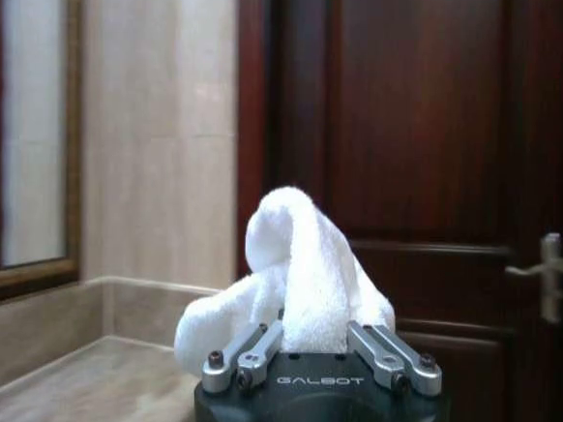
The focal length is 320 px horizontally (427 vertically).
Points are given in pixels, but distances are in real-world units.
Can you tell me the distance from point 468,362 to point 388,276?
22.9 centimetres

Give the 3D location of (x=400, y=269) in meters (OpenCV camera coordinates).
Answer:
(0.286, 0.106, 0.747)

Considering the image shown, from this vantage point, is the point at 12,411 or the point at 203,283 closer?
the point at 12,411

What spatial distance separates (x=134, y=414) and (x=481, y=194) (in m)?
0.784

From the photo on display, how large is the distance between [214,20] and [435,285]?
0.720 meters

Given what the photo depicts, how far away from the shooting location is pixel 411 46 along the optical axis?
0.735 metres

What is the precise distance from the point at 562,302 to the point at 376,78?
0.543 m

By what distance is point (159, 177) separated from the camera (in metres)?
0.829

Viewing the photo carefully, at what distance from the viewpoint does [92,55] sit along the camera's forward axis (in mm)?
838

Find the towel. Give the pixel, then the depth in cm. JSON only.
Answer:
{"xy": [300, 279], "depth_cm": 17.8}

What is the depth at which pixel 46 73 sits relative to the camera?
36.38 inches

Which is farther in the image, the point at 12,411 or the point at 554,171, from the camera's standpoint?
the point at 554,171

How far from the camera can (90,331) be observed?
31.87 inches

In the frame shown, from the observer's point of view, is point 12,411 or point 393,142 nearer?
point 12,411

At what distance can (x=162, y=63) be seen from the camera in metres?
0.830

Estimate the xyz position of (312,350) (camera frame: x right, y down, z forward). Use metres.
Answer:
(0.016, 0.054, 0.162)

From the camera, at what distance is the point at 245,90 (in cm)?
73.1

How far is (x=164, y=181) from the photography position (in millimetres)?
824
